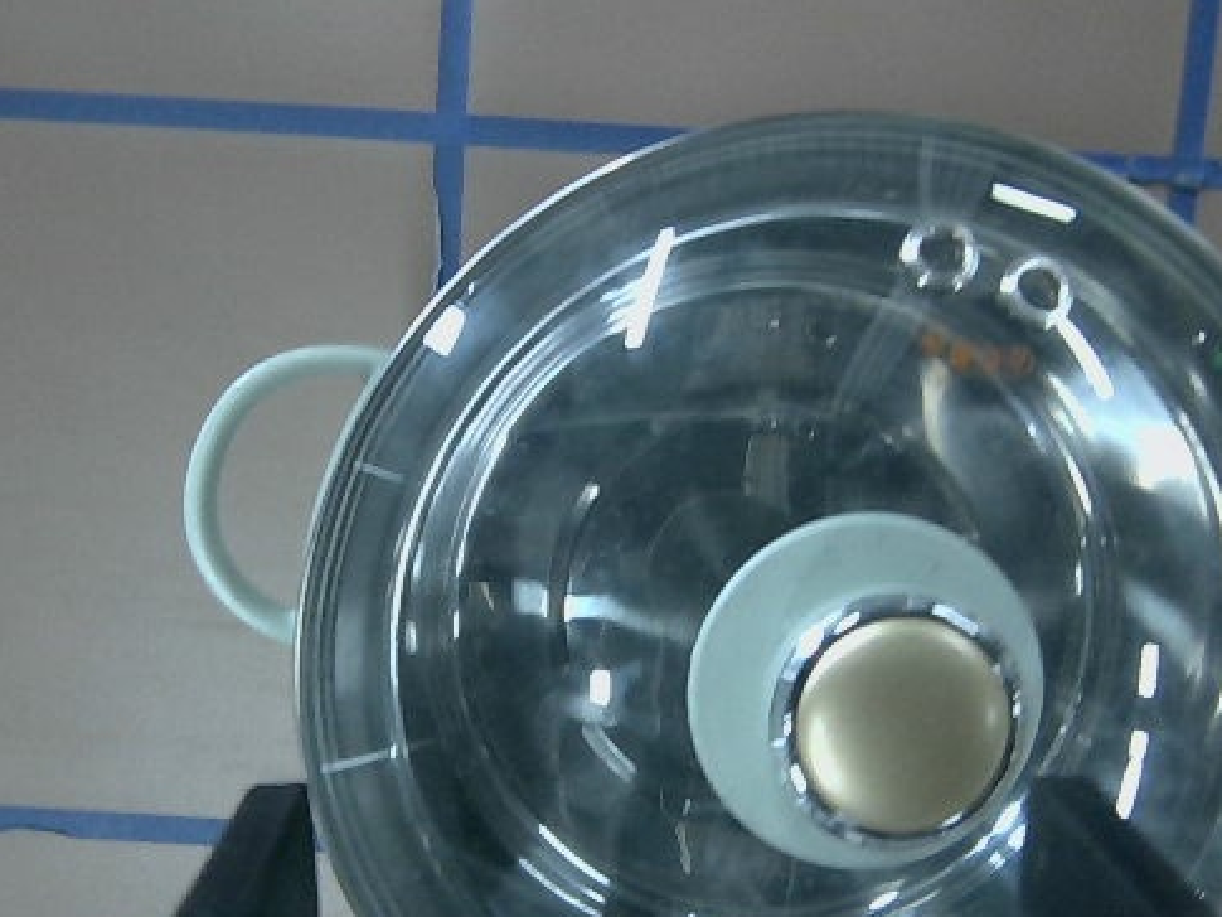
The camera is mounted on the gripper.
Edge to edge, the knob near [903, 721] spans 1.5 inches.
The estimated depth of the knob near [903, 721] from the camera is 8.0 inches.
